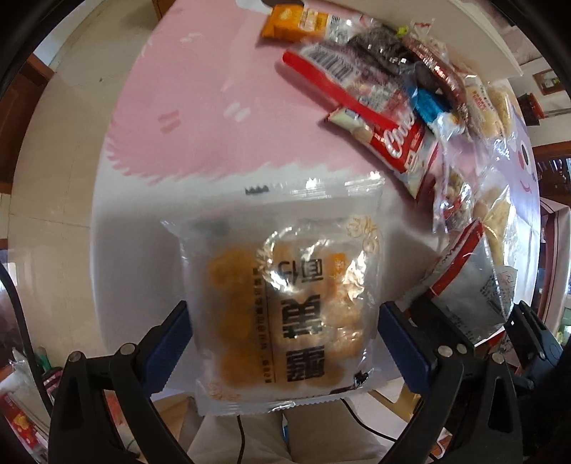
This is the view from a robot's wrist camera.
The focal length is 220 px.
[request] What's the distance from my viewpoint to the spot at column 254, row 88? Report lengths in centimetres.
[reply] Roughly 9.7 cm
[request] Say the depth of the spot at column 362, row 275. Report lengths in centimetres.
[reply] Roughly 9.4 cm
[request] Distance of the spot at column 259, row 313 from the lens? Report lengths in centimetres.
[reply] Roughly 8.7 cm
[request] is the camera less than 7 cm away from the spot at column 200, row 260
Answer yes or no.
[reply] No
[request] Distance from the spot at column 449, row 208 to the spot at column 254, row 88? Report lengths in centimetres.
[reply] Roughly 14.6 cm
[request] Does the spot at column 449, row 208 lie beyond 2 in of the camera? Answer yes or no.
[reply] Yes
